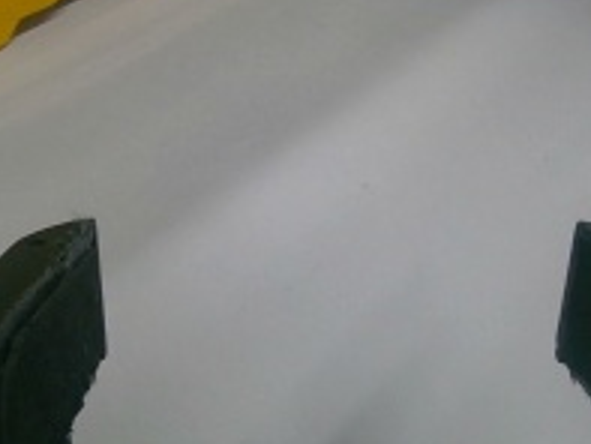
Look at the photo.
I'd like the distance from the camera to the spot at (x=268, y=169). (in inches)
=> Maybe 9.1in.
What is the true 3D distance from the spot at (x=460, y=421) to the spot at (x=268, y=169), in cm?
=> Around 10.5cm, point to point.
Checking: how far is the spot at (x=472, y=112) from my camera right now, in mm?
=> Estimated at 262mm.
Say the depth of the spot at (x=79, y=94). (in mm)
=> It's about 246mm away.
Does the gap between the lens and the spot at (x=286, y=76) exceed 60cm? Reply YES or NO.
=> NO
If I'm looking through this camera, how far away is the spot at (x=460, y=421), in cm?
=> Depth: 18.1cm.
